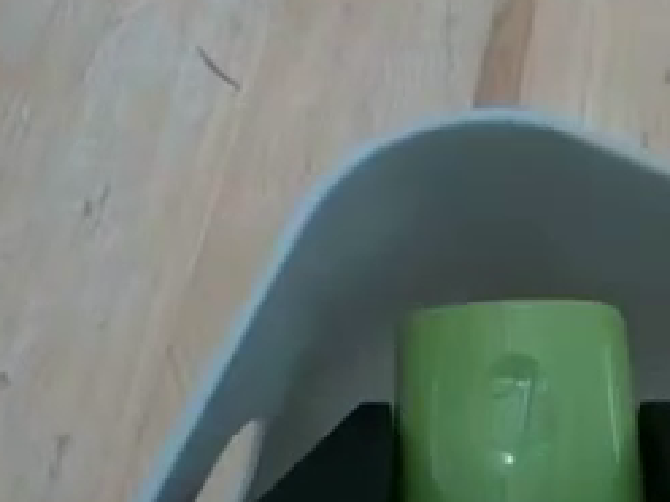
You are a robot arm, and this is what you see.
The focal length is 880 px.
Along the viewing direction, how far away is the green-and-white charger at [511, 449]? In millimeters, please.

88

Between the surface at [187, 60] and the surface at [555, 438], which is at greater depth?

surface at [187, 60]

Of the surface at [557, 98] and the surface at [368, 201], which has the smaller depth?

surface at [368, 201]

How far is the surface at [228, 416] from me, looking through this camera? In millimeters, please.

93

Please verify whether the lens is less than 74 mm from the surface at [668, 406].

no

